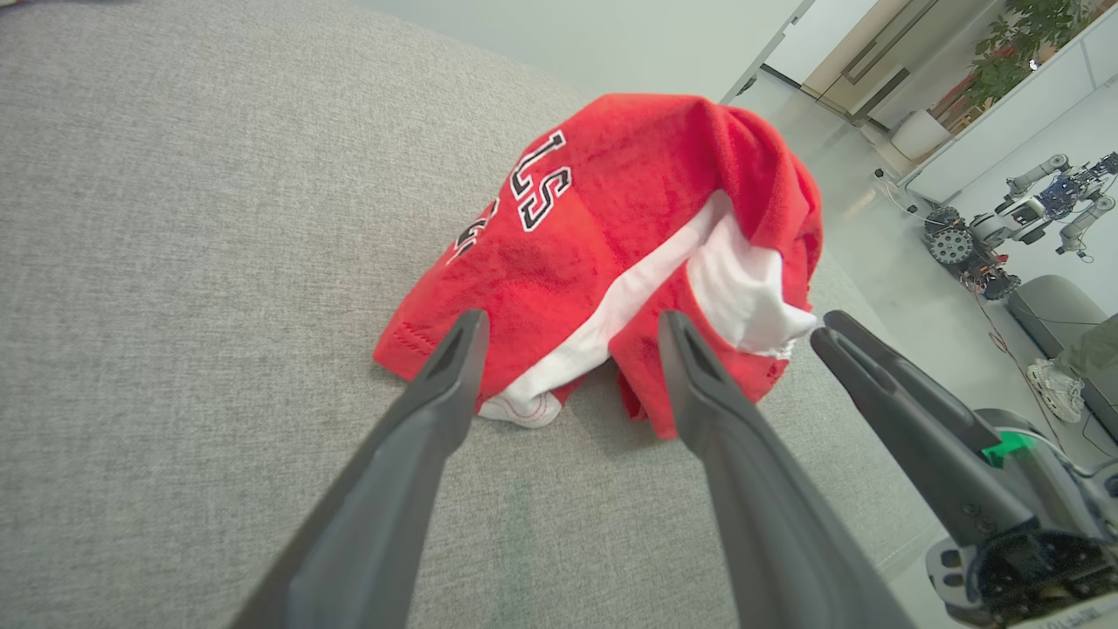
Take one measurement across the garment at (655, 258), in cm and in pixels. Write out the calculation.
True size ≈ 13.8 cm
Edge pixels: (521, 424), (766, 123)
Size in the image = √((766 - 521)² + (424 - 123)²) = 388 px
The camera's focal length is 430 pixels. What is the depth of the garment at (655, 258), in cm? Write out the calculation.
Distance from the camera = focal length × true size / size in the image = 430 × 13.8 / 388 = 15.3 cm
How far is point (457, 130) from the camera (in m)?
0.251
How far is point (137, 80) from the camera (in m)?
0.166
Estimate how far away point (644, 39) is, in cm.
71.4
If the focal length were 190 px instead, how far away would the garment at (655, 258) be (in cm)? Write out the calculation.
Distance from the camera = focal length × true size / size in the image = 190 × 13.8 / 388 = 6.8 cm
